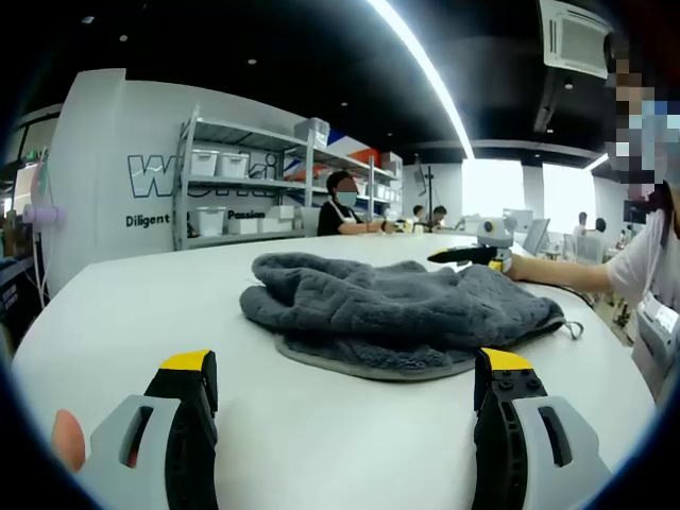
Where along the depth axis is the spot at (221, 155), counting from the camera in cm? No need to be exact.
176 cm.

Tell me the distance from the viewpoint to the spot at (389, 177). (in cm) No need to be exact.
472 cm.

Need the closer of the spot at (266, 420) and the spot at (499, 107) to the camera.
The spot at (266, 420).

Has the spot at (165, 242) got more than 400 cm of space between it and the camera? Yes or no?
No.

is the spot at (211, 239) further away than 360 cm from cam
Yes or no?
No.

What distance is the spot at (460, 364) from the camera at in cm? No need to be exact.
15 cm.

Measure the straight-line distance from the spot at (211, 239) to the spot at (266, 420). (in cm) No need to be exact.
213 cm.

